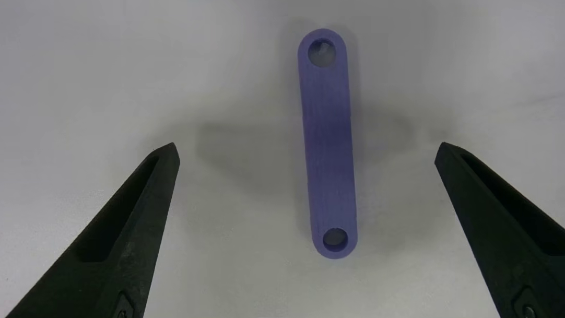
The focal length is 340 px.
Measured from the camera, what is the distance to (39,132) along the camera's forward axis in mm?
138

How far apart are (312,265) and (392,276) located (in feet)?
0.113

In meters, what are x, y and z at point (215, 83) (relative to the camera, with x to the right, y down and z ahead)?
(-0.026, -0.030, 0.133)

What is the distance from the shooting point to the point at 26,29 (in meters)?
0.133

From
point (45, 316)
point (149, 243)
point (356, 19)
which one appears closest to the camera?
point (45, 316)

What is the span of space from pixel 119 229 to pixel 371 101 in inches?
3.88

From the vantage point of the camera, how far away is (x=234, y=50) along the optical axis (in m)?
0.131

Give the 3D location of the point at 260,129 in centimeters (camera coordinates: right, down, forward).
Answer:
(-0.9, -1.2, 13.5)

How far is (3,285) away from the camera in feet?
0.485

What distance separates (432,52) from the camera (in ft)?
0.424

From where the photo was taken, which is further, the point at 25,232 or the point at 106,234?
the point at 25,232

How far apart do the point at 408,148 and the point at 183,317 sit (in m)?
0.121

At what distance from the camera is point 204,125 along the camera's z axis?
136mm

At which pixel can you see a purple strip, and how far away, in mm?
(328, 150), 128 mm

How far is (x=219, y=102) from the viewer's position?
0.134 m

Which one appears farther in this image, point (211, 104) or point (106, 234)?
point (211, 104)

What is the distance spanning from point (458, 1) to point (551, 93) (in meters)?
0.051

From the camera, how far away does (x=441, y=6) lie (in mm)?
127
